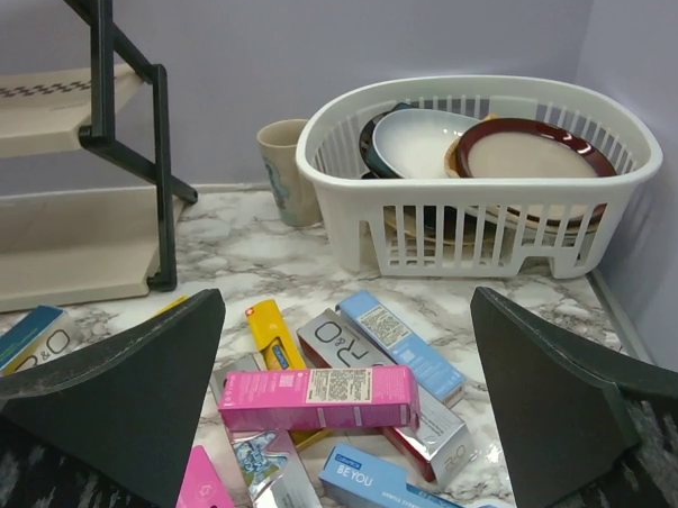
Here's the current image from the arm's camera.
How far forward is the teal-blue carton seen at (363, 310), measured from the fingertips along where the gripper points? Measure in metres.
around 0.175 m

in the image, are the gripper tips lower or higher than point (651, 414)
higher

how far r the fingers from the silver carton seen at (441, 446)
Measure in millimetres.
around 270 mm

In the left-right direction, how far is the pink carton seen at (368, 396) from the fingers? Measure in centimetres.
right: 1.1 cm

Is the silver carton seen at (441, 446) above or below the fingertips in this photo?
below

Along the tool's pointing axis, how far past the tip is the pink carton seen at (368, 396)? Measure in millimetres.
around 54 mm

